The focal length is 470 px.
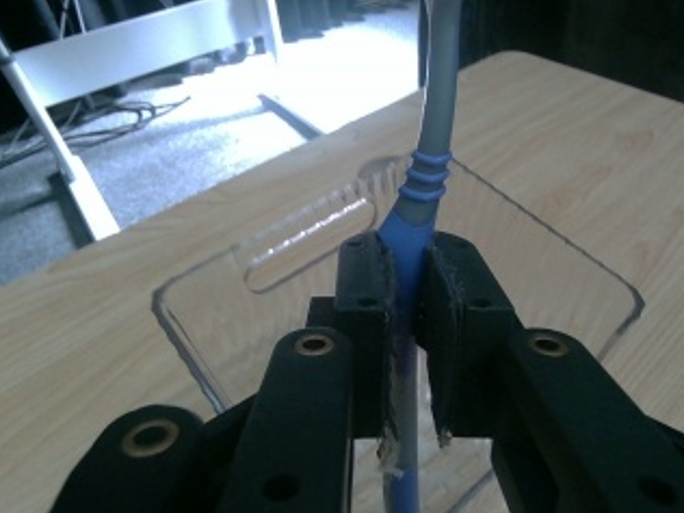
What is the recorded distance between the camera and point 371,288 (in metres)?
0.09

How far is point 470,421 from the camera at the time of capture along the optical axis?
3.23 inches

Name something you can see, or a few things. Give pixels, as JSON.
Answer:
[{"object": "clear box", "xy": [226, 312]}]

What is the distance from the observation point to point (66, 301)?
293 mm

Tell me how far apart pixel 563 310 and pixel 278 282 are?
0.10 m

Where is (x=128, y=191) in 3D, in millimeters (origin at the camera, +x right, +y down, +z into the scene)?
(-623, -190, 1388)

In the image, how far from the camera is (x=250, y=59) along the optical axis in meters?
2.01

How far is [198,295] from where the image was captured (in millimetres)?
140

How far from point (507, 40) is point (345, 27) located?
3.489ft

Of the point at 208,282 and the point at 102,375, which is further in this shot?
the point at 102,375

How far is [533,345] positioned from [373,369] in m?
0.03

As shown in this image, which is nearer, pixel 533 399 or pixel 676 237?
pixel 533 399

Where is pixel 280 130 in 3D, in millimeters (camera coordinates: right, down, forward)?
(-205, -420, 1574)

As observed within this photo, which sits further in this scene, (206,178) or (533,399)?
(206,178)

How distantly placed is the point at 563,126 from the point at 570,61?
1127 millimetres

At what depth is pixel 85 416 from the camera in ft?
0.77

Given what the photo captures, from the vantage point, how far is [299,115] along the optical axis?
159.3 cm

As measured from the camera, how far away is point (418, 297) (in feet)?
0.34
